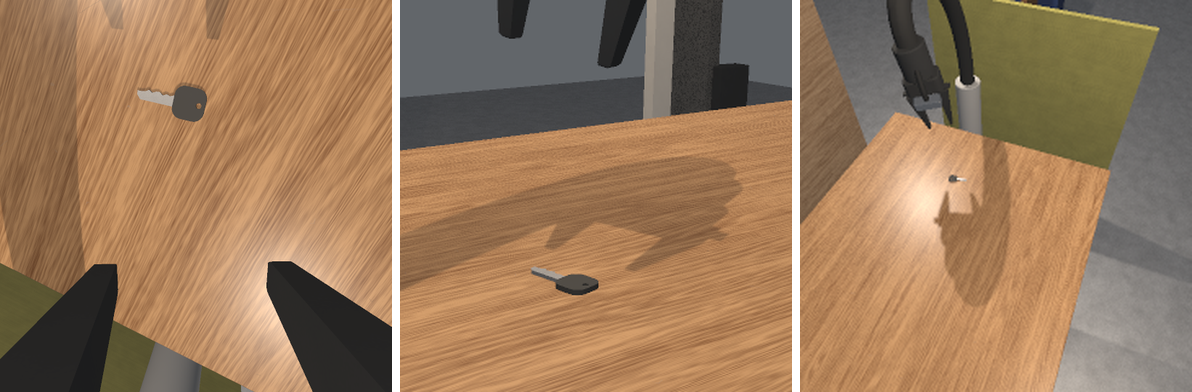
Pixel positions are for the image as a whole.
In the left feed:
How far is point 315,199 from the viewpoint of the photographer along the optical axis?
0.26m

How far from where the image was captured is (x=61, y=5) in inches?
9.68

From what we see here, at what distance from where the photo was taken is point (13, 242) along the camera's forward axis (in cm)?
29.9

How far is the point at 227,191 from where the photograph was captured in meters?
0.27

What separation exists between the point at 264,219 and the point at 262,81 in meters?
0.10

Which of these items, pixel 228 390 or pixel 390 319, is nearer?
pixel 390 319

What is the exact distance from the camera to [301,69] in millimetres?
243

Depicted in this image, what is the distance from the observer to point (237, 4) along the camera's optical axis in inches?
9.29

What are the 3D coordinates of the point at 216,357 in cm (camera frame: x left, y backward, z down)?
(-1.8, -30.7, 14.0)

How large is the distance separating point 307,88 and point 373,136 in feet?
0.18

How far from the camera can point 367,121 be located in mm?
247

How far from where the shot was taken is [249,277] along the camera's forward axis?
11.22 inches

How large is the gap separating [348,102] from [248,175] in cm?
8.2

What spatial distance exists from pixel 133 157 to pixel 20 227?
121 millimetres

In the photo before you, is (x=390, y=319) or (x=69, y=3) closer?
(x=69, y=3)

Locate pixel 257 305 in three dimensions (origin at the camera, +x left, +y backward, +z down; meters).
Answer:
(-0.050, -0.290, 0.089)
